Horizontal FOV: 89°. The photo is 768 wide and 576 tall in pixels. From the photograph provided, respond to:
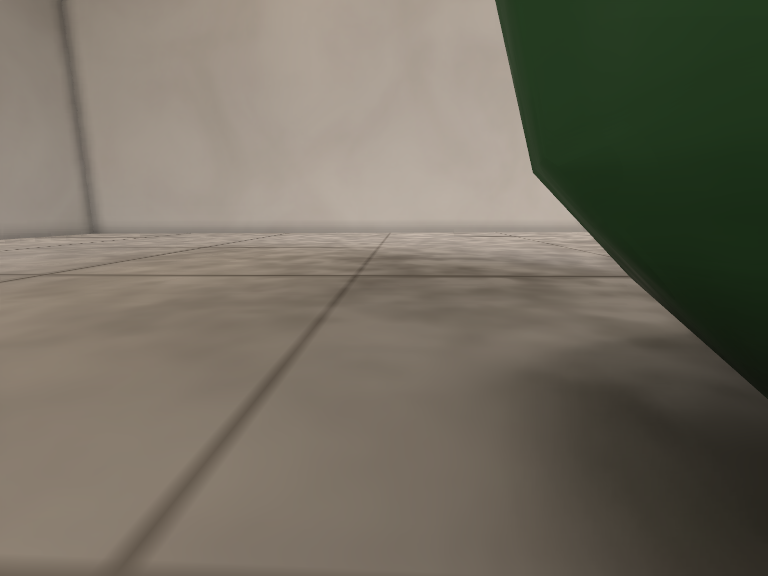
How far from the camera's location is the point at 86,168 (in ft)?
3.788

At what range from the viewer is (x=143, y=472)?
8.6cm

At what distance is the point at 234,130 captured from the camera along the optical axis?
1111 mm

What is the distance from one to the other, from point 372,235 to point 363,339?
2.759ft

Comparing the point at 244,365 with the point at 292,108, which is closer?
the point at 244,365

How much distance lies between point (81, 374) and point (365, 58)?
1.126m

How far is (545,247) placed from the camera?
2.069ft

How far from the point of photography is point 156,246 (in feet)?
2.284

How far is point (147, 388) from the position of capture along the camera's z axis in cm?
12.8

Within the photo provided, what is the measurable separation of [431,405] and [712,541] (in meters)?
0.065

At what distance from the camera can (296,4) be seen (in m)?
1.042

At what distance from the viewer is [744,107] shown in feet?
0.097

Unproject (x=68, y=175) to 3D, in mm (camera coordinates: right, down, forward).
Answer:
(-883, -315, 1099)

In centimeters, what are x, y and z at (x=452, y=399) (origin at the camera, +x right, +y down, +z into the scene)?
(2.1, 3.4, 11.9)

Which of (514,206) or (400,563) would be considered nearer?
(400,563)

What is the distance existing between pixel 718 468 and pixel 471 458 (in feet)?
0.175

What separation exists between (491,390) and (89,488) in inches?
4.13

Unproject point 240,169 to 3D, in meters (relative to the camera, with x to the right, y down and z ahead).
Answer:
(-0.413, -0.341, 1.131)

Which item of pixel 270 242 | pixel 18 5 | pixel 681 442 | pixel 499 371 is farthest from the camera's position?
pixel 18 5

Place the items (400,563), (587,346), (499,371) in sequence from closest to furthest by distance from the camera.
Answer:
(400,563) < (499,371) < (587,346)

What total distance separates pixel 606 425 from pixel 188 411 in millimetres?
115

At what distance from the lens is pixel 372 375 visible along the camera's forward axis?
0.137m
